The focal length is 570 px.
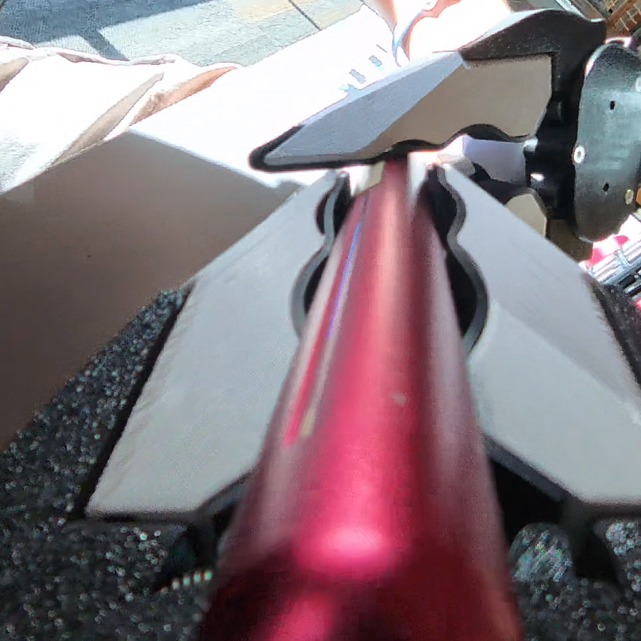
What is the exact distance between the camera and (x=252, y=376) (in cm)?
8.3

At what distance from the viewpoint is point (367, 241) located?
0.091 m

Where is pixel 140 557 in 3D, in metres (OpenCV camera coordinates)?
(-0.017, 0.023, 0.066)

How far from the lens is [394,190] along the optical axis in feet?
0.389

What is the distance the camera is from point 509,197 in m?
0.175

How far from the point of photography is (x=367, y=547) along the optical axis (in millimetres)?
47

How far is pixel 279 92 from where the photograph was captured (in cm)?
49.9

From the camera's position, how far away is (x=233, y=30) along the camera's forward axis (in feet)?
6.649

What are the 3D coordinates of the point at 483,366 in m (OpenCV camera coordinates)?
(0.023, 0.006, 0.079)

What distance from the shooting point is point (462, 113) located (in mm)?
152

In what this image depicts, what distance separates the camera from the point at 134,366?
0.086m
